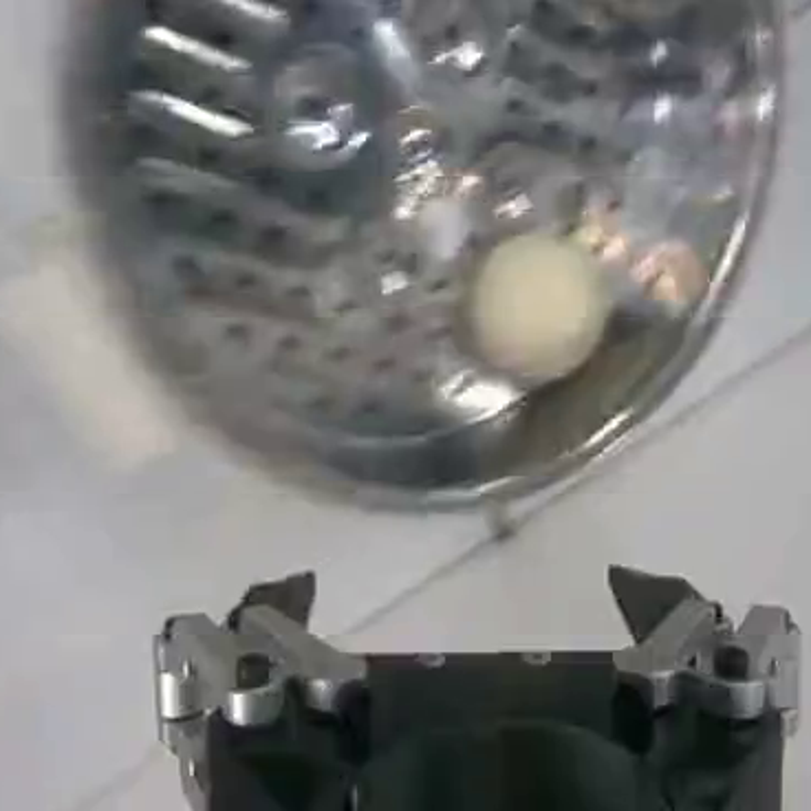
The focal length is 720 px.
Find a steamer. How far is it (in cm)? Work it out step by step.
Location: (320, 245)
Endpoints: (113, 268), (741, 268)
Span in pixels = 741 - 113 = 628 px
Actual span ≈ 26.8 cm
Depth = focal length × actual span / span in pixels = 720 × 26.8 / 628 = 30.7 cm
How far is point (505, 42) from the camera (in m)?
0.324
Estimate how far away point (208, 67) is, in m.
0.281
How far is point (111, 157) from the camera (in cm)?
26.7
